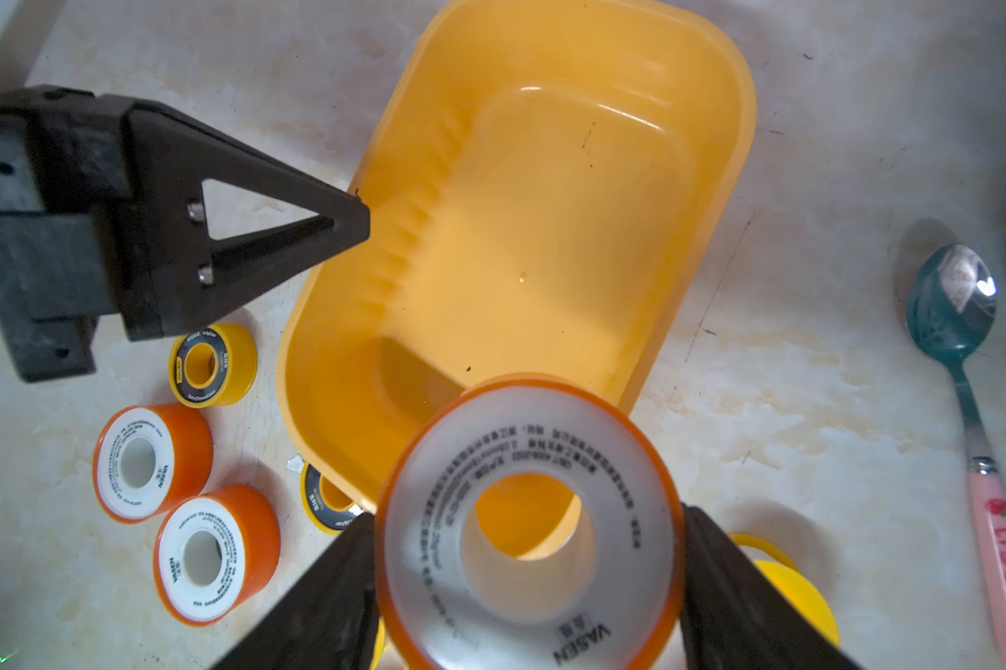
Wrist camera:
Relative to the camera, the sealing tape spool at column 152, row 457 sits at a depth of 263mm.
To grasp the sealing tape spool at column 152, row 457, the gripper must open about 79mm.
